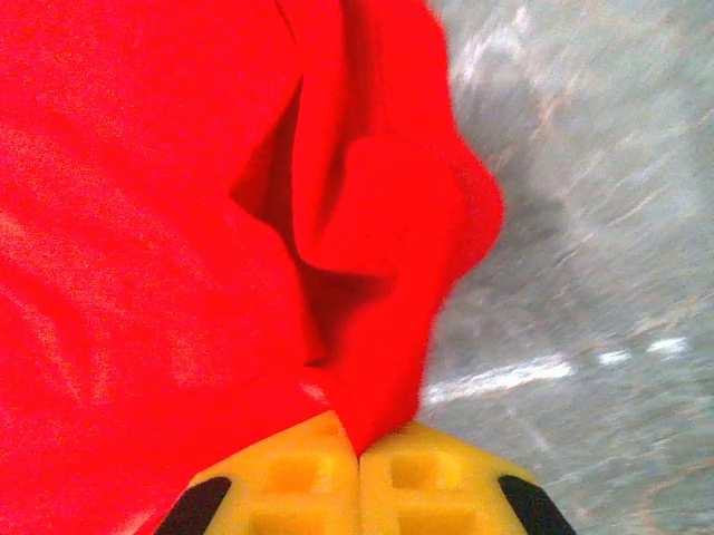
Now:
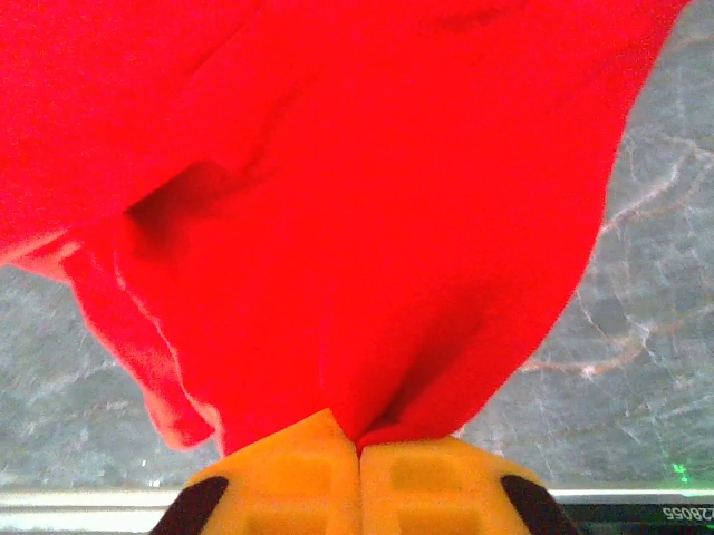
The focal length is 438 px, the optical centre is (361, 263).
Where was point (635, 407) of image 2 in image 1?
out of view
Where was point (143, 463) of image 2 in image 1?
out of view
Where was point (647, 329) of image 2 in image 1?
out of view
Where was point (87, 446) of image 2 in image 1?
out of view
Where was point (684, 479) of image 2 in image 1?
out of view
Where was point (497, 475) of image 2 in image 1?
on the gripper
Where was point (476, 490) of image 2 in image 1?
on the gripper
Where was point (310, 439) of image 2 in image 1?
on the gripper
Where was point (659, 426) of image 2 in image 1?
out of view
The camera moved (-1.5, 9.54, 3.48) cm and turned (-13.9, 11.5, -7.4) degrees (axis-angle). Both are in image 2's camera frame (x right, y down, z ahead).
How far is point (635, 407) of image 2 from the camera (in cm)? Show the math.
In image 1: out of view, so can't triangulate
Depth: about 19.1 cm
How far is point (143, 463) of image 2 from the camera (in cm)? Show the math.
In image 1: out of view, so can't triangulate
Depth: about 25.3 cm
